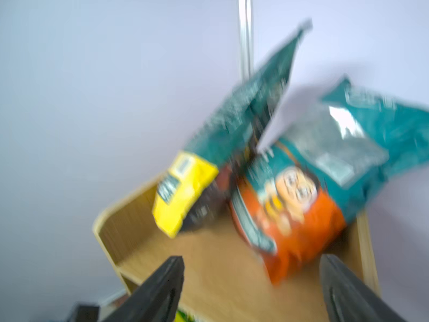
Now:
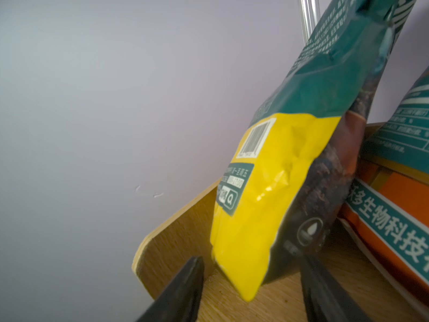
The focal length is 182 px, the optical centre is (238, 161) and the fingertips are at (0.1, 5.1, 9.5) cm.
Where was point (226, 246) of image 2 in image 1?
[164, 219]
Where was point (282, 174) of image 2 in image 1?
[192, 189]
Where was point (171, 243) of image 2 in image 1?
[122, 218]
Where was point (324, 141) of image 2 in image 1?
[211, 180]
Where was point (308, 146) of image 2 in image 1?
[205, 179]
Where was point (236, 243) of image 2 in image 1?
[170, 218]
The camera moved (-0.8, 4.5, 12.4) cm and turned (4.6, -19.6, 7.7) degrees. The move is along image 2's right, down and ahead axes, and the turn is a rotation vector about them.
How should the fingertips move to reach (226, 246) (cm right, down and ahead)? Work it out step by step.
Same point in image 1: (164, 219)
Lens distortion: small, but non-square pixels can throw off triangulation
Depth by eye ≈ 9.6 cm
Right of the camera ≈ -0.7 cm
Down from the camera ≈ 4.2 cm
From the fingertips = (right, down, depth) - fingertips = (-0.7, 4.2, 9.6) - (0.1, 5.1, 9.5) = (-0.8, -0.9, 0.1) cm
Between the fingers? yes
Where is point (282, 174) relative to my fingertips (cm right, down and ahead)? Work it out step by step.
Same point in image 1: (192, 189)
Lens distortion: small
Corrected for the turn = (192, 189) rotated by (-4.6, 19.6, -7.7) degrees = (260, 205)
Parallax in y = 205 - 174 = 31 px
Pixels from centre = 205 - 161 = 44 px
Depth = (focal length * move down - pixels from centre * move ahead) / parallax = (182 * 4.5 - 44 * 12.4) / 31 = (819 - 545.6) / 31 = 273.4 / 31 = 8.8 cm
Right of the camera = (x - centre x) * depth / focal length = (282 - 238) * 8.8 / 182 = 2.1 cm
Down from the camera = (y - centre y) * depth / focal length = (174 - 161) * 8.8 / 182 = 0.6 cm
From the fingertips = (right, down, depth) - fingertips = (2.1, 0.6, 8.8) - (0.1, 5.1, 9.5) = (2.0, -4.5, -0.7) cm
Between the fingers? no
